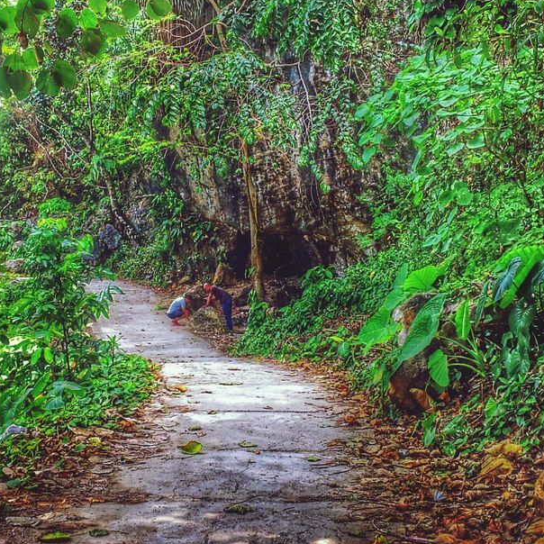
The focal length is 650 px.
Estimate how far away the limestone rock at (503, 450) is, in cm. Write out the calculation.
Edges: (485, 449), (523, 453)
Physical size: about 23.8 cm
Apparent size = sqrt((523 - 485)^2 + (453 - 449)^2) = 38 px
Distance from the camera = focal length * physical size / apparent size = 650 * 23.8 / 38 = 407.1 cm
